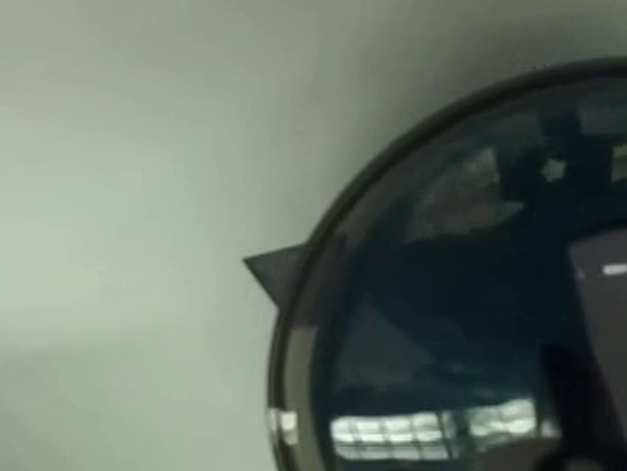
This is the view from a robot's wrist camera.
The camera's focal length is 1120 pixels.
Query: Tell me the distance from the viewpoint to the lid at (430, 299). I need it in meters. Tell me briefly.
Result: 0.177 meters from the camera.
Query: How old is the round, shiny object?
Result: I can't tell its age from a photo.
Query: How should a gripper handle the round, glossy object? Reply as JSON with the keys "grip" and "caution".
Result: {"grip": "Hold it gently but securely by its rim or a handle, if one can be reached.", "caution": "The smooth surface may be slippery or easily scratched, so avoid squeezing hard or dragging anything across it."}
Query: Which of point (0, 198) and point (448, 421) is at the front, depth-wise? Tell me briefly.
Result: Should be point (448, 421).
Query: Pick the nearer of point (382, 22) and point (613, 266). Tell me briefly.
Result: I'd say point (613, 266).
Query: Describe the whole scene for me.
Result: A dark, glossy round object with a rim fills much of the right side, and its surface reflects bright window-like shapes. A dark pointed piece sticks out from behind its left edge. The rest of the view is a plain, pale greenish-grey surface.
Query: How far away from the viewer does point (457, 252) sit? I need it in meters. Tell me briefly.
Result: About 0.175 meters.
